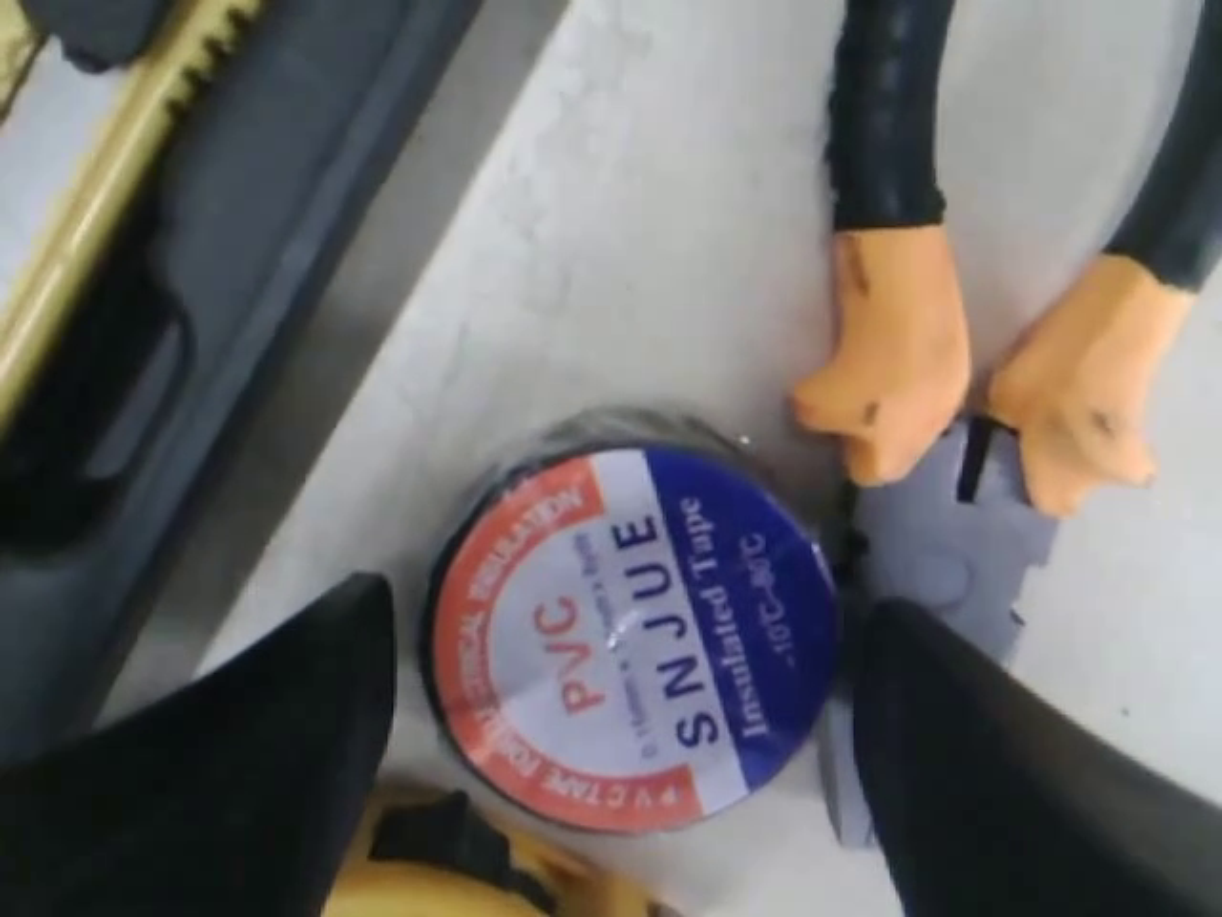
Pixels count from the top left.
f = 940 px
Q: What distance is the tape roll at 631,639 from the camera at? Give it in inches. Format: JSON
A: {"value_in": 4.6}
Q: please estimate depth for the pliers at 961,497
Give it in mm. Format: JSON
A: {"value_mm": 121}
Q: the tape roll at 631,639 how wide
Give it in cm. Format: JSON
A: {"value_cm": 5.0}
